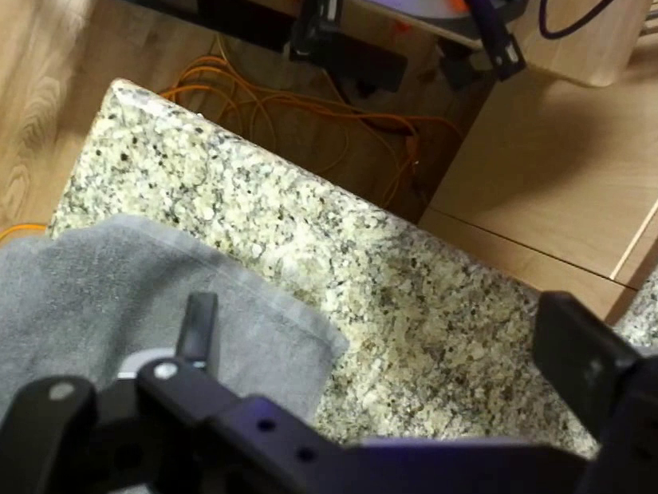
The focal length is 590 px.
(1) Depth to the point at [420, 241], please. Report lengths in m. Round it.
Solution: 0.57 metres
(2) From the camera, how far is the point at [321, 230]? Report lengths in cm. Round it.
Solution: 55 centimetres
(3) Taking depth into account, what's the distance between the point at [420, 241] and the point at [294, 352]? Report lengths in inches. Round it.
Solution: 6 inches
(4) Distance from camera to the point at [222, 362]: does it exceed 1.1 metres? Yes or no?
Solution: No
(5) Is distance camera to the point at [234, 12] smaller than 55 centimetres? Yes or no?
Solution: No
